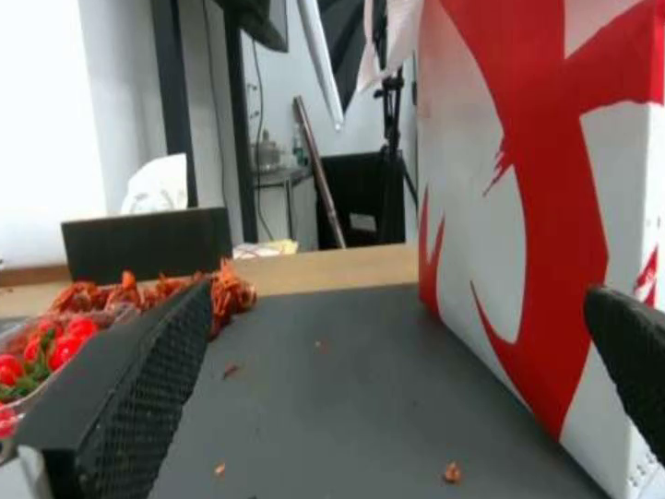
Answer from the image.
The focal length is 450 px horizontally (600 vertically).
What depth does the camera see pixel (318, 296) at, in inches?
20.9 inches.
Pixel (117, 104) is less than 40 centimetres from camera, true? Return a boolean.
False
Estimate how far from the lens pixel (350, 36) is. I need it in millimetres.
1285 millimetres.
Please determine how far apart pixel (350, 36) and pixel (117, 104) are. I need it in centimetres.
66.4 centimetres.
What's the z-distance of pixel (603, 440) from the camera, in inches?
7.7 inches.
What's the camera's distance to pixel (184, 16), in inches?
40.1 inches.
